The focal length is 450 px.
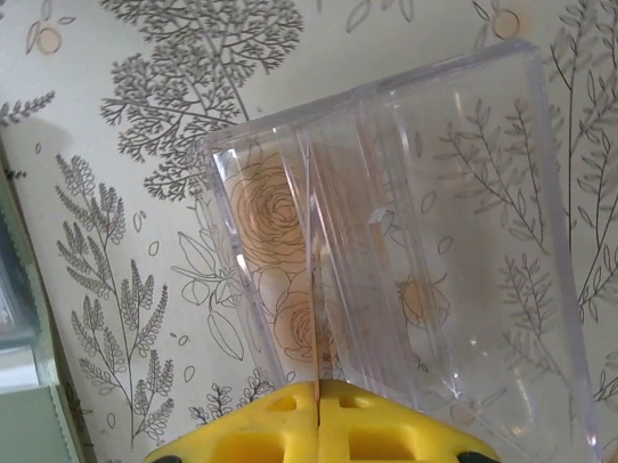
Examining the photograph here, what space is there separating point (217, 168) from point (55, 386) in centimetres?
9.7

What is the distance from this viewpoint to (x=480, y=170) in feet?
0.47

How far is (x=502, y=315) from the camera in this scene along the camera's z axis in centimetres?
15.2

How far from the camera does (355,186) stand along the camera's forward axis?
0.14 metres

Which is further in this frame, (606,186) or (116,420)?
(116,420)

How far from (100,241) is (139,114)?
4.5cm

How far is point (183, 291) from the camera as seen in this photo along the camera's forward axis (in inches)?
6.09

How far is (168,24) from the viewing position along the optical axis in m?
0.14

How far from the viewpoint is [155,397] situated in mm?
164

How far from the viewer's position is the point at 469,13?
0.13 meters

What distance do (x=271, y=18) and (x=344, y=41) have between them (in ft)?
0.08

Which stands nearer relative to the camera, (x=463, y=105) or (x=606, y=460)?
(x=463, y=105)

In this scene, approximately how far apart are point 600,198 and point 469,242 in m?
0.04

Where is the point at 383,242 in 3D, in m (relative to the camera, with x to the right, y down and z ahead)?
(0.025, 0.004, 0.148)

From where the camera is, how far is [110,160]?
0.14 metres

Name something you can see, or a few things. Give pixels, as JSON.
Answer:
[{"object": "clear plastic tray", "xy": [457, 187]}]

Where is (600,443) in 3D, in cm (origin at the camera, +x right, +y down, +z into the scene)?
(10.9, 7.9, 16.3)
